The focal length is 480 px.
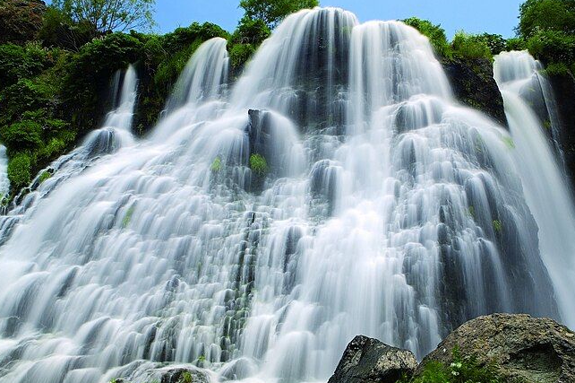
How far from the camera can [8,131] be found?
18609 mm

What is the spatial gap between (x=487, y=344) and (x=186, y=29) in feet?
65.3

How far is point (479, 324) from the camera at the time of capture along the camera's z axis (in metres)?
5.96

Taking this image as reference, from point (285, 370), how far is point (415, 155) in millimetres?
7128

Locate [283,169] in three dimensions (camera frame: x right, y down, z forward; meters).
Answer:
(-0.12, -0.69, 14.89)

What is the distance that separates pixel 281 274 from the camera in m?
11.0

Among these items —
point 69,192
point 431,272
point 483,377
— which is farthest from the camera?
point 69,192

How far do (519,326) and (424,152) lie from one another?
8.15m

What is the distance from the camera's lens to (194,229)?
41.3 ft

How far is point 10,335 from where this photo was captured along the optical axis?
1063 cm

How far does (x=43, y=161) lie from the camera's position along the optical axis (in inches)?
706

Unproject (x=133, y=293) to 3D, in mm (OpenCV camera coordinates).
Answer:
(-3487, 2326, 11134)

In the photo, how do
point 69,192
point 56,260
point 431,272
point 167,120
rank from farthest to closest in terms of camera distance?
point 167,120
point 69,192
point 56,260
point 431,272

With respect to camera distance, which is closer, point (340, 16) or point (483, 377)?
point (483, 377)

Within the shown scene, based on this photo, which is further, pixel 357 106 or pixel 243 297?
pixel 357 106

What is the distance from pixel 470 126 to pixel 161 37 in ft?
48.1

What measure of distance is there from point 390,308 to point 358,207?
11.7 ft

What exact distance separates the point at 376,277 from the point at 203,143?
797cm

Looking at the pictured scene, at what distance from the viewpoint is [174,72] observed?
20.7 meters

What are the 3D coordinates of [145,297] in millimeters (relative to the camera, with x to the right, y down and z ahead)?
(-3179, 2375, 10971)

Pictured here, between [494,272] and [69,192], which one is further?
[69,192]

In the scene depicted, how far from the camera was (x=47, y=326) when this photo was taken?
10.7m

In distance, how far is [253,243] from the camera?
11.9m
